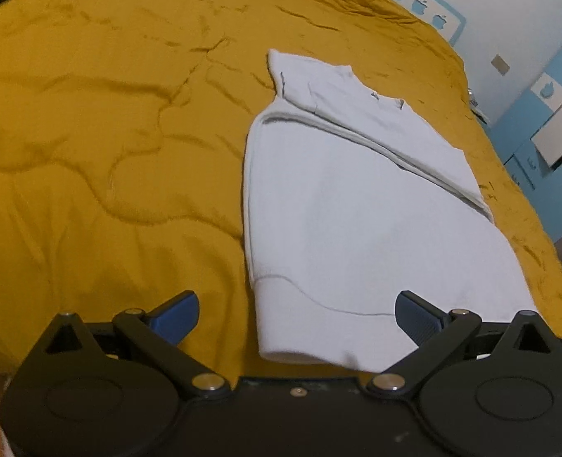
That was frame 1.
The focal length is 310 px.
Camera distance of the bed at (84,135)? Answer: 18.3 centimetres.
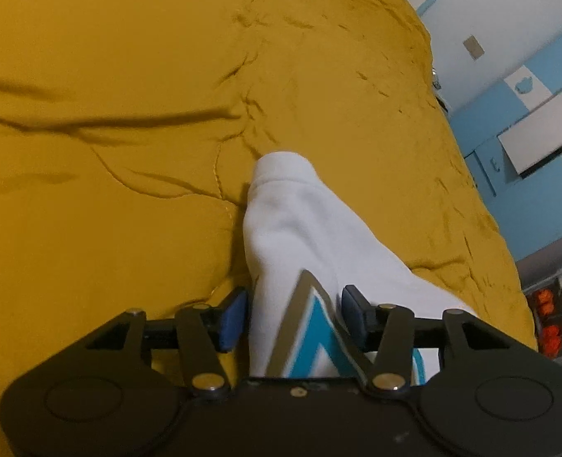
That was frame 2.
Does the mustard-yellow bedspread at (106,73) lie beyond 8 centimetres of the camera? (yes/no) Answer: Yes.
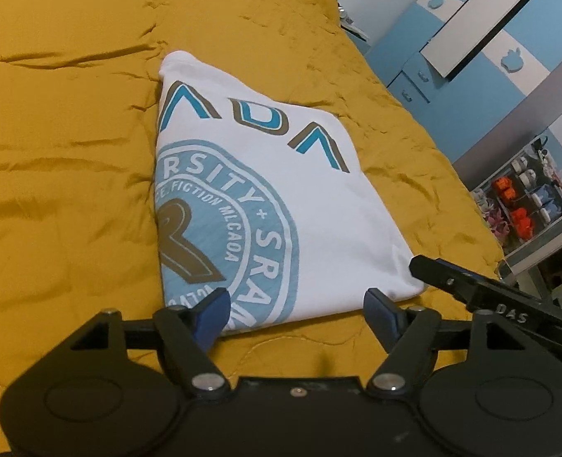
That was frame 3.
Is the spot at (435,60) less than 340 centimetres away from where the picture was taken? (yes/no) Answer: Yes.
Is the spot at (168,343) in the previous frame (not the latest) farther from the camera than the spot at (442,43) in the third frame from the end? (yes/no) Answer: No.
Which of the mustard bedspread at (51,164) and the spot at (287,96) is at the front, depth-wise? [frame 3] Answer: The mustard bedspread at (51,164).
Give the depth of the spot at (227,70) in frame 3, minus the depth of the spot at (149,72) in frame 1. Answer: 11.2 centimetres.
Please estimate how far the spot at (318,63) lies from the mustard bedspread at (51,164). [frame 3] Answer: 57.0 centimetres.
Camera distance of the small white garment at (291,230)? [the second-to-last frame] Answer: 14.3 centimetres.
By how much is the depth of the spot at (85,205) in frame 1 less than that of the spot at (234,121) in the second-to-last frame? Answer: 5.2 centimetres.
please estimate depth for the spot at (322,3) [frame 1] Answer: 107.7 centimetres.
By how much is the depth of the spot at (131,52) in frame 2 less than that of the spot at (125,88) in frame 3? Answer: 9.8 centimetres.
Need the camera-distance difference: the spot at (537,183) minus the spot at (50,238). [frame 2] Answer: 99.1 centimetres.
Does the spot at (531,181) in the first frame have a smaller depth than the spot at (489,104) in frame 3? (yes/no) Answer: No.
